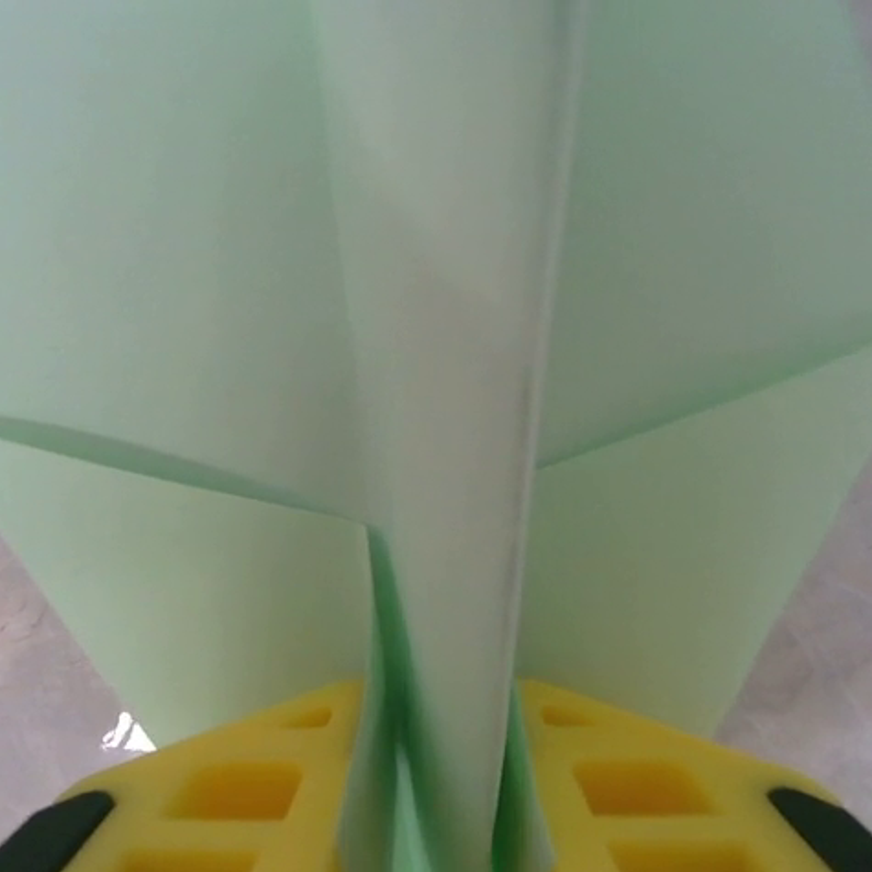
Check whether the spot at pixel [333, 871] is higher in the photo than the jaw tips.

no

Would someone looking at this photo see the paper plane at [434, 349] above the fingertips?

yes

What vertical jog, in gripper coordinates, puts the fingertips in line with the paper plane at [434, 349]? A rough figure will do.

4 centimeters up

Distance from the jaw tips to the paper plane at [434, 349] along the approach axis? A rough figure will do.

2 centimeters

